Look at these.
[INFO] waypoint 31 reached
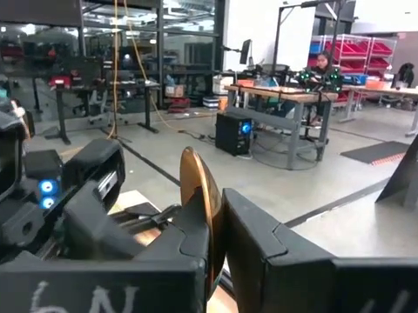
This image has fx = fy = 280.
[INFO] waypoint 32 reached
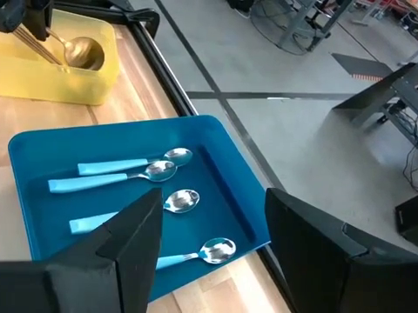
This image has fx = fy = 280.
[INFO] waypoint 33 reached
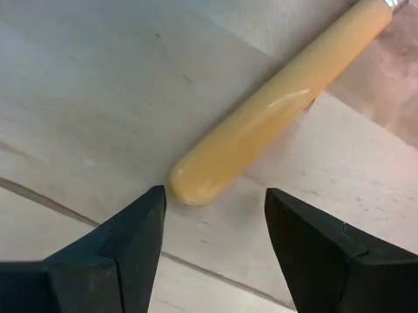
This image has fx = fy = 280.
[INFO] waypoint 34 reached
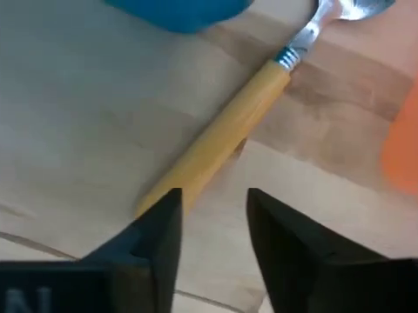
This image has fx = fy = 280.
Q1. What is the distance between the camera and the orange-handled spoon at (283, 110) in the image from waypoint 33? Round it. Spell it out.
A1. ten centimetres

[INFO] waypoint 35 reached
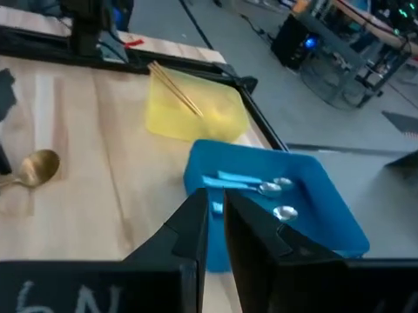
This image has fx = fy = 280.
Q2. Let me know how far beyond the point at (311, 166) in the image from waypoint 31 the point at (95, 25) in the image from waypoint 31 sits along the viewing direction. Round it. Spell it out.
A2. one hundred six centimetres

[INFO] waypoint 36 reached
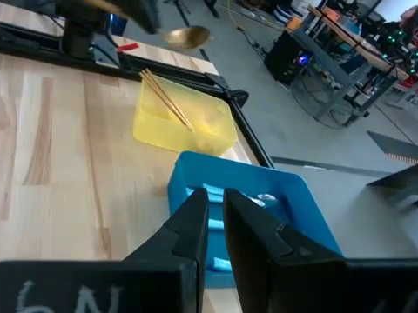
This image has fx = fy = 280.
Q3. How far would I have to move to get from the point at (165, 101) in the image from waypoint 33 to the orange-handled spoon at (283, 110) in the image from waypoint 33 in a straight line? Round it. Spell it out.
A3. four centimetres

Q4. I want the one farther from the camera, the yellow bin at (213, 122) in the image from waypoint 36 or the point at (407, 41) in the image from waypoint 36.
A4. the point at (407, 41) in the image from waypoint 36

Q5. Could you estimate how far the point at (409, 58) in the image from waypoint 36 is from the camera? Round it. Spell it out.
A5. three hundred one centimetres

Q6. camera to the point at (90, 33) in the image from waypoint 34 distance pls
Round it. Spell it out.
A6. twelve centimetres

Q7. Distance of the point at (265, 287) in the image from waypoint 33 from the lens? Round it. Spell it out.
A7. twelve centimetres

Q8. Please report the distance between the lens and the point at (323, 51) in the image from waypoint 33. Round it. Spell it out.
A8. ten centimetres

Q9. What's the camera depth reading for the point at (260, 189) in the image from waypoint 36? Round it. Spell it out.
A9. fifty-three centimetres

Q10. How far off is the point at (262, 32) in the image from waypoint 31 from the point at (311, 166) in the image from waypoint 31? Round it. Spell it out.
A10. two hundred thirty-seven centimetres

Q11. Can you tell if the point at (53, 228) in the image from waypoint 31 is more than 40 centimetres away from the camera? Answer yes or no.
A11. no

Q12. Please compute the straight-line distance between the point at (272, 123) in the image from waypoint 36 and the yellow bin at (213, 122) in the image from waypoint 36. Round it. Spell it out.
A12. two hundred twenty centimetres

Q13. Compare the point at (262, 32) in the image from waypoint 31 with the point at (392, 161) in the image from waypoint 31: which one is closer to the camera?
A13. the point at (392, 161) in the image from waypoint 31

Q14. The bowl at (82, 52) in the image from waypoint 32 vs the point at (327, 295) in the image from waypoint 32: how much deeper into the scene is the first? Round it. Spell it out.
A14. thirty-one centimetres

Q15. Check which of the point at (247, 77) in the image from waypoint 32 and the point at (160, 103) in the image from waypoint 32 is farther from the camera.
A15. the point at (247, 77) in the image from waypoint 32

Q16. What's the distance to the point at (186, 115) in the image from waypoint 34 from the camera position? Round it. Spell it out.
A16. thirteen centimetres

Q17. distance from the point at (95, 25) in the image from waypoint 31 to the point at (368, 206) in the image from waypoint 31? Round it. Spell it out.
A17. four hundred forty-seven centimetres

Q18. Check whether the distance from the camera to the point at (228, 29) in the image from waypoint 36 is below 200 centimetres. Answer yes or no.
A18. no

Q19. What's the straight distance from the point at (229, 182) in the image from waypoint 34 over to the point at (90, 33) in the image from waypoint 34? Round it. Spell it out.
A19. nine centimetres

